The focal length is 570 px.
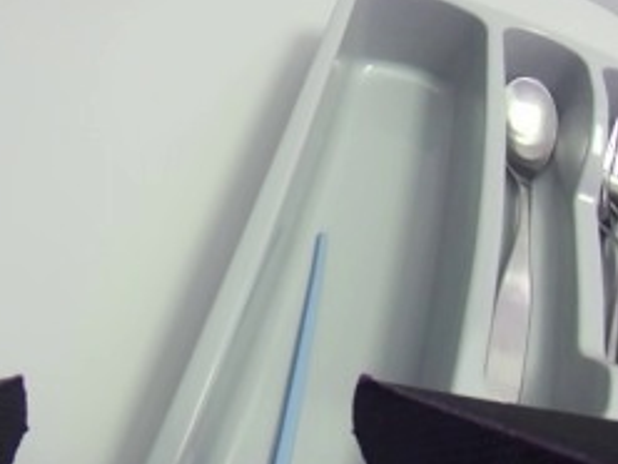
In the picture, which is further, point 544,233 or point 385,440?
point 544,233

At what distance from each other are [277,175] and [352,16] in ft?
0.414

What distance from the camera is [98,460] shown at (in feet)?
0.611

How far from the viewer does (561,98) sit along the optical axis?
31.0 centimetres

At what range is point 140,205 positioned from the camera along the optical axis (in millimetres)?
259

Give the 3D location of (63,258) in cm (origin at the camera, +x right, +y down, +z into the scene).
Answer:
(-10.8, 1.2, 23.5)

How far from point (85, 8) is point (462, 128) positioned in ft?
0.871

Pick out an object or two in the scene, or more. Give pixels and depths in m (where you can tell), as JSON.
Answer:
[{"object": "spoon", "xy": [517, 123]}, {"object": "grey drawer organizer", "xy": [382, 150], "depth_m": 0.300}]

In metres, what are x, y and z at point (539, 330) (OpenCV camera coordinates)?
(0.108, 0.044, 0.245)

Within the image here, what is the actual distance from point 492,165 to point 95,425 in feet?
0.621

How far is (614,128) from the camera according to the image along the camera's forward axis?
318 millimetres

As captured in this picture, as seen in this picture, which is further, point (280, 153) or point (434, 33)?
point (434, 33)

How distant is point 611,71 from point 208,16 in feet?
0.864

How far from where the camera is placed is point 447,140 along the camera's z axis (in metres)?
0.311

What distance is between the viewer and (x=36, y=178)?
260mm

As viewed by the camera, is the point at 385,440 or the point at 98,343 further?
the point at 98,343

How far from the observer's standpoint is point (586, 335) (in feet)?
0.723

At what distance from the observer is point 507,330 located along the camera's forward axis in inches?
9.58
